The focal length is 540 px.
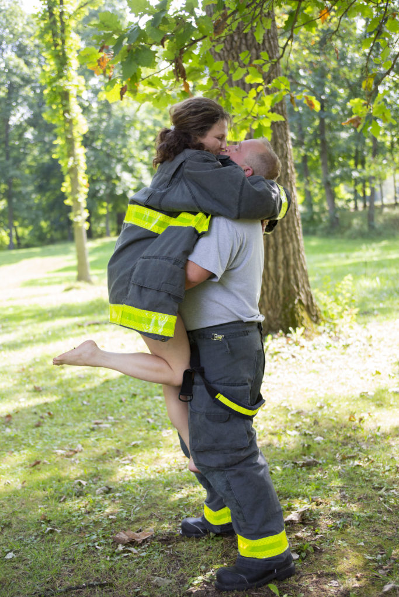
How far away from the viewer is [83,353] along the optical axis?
8.96ft

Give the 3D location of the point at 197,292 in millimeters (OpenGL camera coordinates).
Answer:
(-11, 30, -2637)

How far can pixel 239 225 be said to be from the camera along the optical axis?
2537 mm

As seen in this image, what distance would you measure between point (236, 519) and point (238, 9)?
112 inches

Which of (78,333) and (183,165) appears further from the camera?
(78,333)

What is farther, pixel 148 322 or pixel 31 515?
pixel 31 515

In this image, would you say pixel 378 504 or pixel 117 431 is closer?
pixel 378 504

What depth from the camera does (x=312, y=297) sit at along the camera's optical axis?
721 cm

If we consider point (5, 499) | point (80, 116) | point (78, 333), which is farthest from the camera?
point (80, 116)

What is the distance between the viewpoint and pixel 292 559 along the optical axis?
9.32 feet

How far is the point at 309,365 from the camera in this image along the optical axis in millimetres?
6250

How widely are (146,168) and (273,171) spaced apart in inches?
1415

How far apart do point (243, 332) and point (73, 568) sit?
1.63 m

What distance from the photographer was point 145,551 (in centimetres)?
310

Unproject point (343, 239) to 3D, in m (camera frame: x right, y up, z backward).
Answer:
(6.81, 2.81, -25.80)

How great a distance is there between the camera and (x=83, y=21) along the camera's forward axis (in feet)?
108

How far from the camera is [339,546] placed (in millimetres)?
2965

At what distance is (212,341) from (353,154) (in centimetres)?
3163

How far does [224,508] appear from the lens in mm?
3109

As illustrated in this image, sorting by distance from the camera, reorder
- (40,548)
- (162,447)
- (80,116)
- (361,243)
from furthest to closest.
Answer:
(361,243) → (80,116) → (162,447) → (40,548)

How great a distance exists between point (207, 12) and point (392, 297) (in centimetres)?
623

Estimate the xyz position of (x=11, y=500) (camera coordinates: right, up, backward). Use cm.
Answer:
(-133, -143, -385)

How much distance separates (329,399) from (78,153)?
10.8 meters
